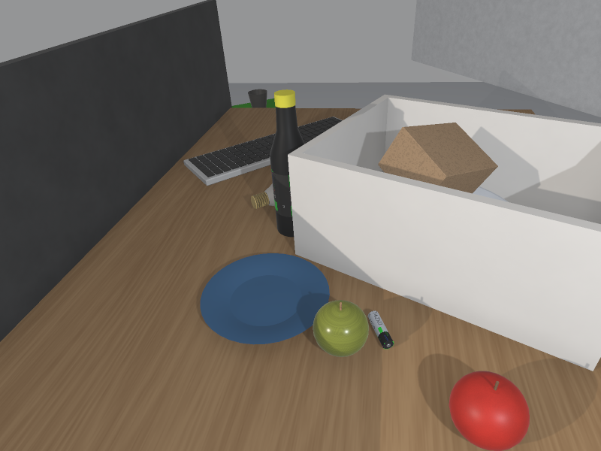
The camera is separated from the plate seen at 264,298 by 22.1 inches.
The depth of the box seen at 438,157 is 21.2 inches.
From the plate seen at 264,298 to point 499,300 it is 11.6 inches.
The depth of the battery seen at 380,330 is 19.3 inches.
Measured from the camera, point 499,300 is 18.5 inches away.
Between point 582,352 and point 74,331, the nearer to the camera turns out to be point 582,352.
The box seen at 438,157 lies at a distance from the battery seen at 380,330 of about 9.3 inches.
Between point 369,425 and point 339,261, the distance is 9.3 inches.
